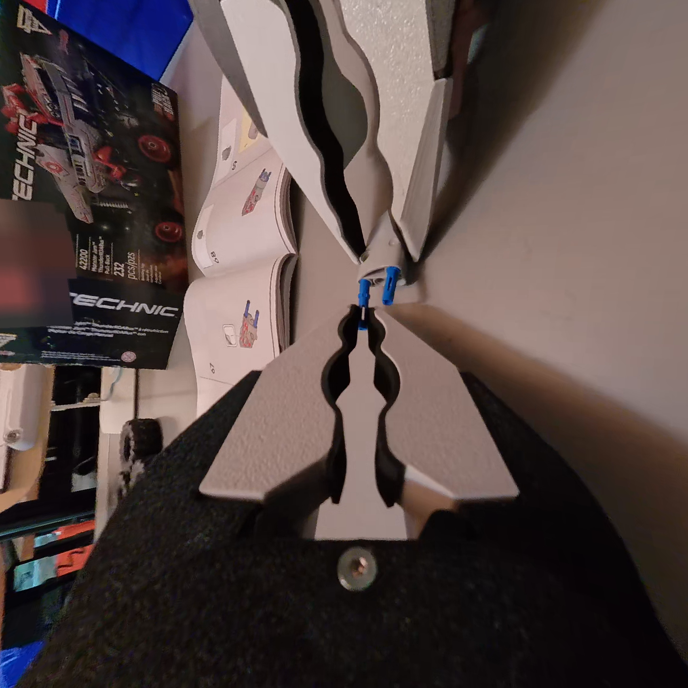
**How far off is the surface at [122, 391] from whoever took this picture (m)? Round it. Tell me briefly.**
Depth: 0.45 metres.

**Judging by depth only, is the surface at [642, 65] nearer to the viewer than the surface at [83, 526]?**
yes

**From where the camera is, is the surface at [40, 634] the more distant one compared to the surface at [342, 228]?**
yes

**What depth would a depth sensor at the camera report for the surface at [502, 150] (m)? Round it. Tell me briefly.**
0.12 metres.

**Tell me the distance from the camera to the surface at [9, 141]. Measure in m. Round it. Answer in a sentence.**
The depth is 0.26 metres.

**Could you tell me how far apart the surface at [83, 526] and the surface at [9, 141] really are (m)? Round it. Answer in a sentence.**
That's roughly 3.34 metres.

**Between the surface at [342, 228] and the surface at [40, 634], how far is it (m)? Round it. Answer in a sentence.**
They're about 1.99 metres apart.

